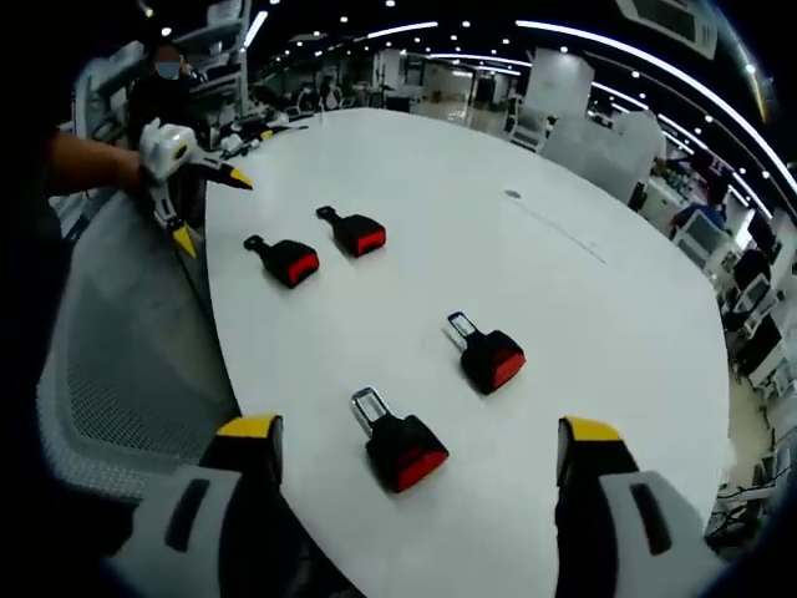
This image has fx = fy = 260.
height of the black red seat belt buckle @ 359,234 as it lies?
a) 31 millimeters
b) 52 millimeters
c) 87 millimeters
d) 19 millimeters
a
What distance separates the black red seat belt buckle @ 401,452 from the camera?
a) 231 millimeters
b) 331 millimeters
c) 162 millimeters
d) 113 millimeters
c
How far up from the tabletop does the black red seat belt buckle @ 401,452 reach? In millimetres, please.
30 millimeters
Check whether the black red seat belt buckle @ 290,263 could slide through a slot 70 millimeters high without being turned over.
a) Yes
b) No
a
